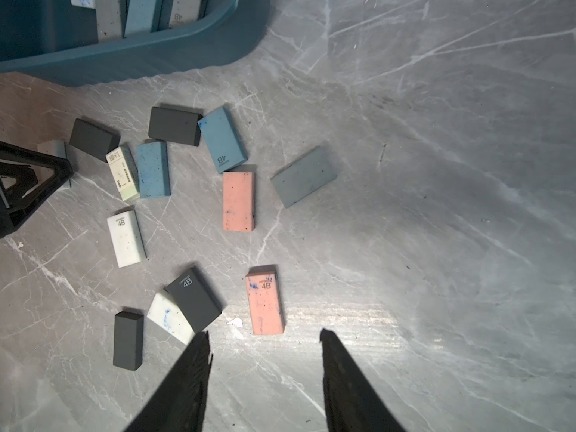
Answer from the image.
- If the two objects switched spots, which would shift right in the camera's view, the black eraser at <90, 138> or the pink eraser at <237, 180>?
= the black eraser
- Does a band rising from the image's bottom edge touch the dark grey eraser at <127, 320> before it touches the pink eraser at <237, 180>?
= yes
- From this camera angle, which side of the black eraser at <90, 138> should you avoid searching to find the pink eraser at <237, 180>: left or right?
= left
